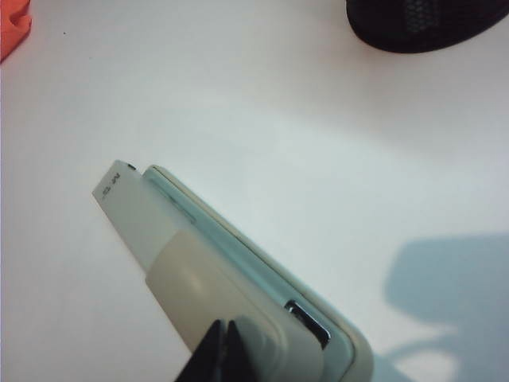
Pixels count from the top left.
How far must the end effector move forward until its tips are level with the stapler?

Approx. 19 millimeters.

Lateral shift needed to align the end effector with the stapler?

6 millimeters left.

